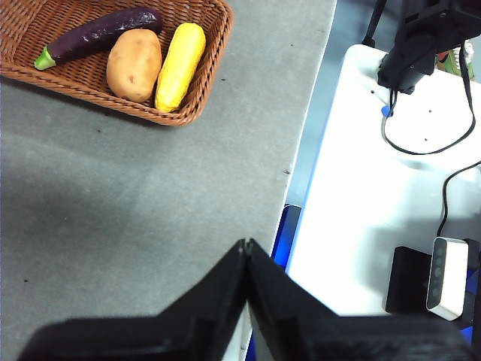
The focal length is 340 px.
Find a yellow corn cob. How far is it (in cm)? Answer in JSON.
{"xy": [181, 63], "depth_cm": 42.0}
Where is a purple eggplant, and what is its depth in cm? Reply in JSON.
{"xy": [98, 34], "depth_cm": 43.0}
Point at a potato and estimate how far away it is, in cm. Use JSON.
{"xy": [134, 65], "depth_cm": 40.3}
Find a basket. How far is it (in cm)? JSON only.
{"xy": [204, 83], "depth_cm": 40.8}
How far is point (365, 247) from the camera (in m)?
0.47
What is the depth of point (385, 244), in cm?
47.4
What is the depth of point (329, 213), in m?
0.48
